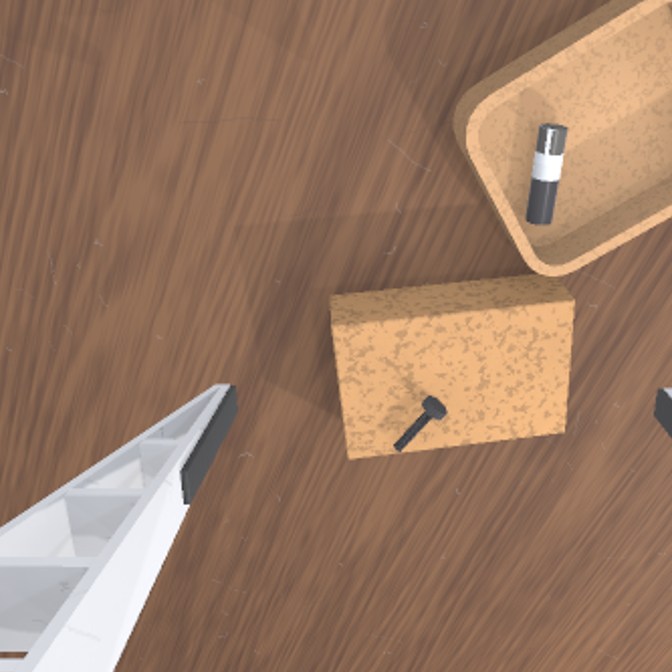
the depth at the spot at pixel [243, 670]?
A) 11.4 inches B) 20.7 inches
B) 20.7 inches

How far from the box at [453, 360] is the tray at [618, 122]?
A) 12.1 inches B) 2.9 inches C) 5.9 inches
C) 5.9 inches

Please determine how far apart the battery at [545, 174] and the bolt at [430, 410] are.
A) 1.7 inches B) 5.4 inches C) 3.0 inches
B) 5.4 inches

